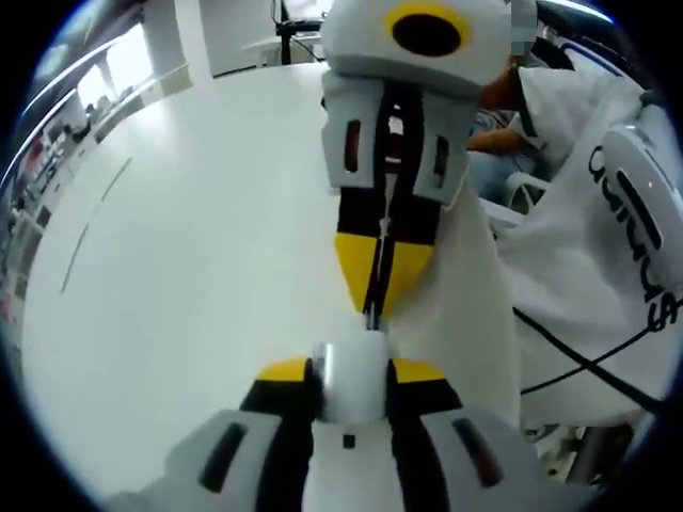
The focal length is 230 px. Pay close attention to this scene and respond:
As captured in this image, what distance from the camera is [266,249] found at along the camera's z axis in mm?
165

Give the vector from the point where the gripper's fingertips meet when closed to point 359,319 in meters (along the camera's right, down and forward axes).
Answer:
(0.011, -0.009, 0.017)

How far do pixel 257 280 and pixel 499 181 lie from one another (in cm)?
74.1

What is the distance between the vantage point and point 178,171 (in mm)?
218

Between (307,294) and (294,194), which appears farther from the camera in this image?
(294,194)

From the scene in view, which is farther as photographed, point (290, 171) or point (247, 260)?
point (290, 171)

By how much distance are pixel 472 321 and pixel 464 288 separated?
0.026 meters

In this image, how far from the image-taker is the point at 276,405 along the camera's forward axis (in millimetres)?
64

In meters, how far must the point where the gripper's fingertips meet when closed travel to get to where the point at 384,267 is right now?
0.050

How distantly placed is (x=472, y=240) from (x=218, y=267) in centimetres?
21.3

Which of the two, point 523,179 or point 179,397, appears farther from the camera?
point 523,179

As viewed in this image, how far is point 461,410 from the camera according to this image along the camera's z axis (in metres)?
0.055

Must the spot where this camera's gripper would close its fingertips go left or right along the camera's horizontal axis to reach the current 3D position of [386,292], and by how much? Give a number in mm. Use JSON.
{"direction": "right", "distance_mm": 26}

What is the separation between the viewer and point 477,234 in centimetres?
17.8

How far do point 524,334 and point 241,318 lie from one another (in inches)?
13.28

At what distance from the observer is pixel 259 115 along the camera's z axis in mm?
281

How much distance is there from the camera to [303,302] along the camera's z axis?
0.146 metres

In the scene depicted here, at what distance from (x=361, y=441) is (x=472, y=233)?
186mm

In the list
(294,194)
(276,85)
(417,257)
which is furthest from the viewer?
(276,85)

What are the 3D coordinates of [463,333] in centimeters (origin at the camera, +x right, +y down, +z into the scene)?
(8.2, 5.5, 13.5)

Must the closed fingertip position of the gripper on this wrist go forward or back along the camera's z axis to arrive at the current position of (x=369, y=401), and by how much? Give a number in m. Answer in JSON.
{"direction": "back", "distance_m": 0.037}

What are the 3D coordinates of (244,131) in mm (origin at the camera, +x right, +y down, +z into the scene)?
(-142, -172, 256)

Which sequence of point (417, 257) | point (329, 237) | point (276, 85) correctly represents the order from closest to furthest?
point (417, 257)
point (329, 237)
point (276, 85)

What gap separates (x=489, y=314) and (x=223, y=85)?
0.722m

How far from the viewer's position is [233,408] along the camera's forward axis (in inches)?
4.21

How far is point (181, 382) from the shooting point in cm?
10.9

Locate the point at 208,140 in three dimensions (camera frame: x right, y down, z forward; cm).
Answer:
(-20.1, -16.8, 25.1)
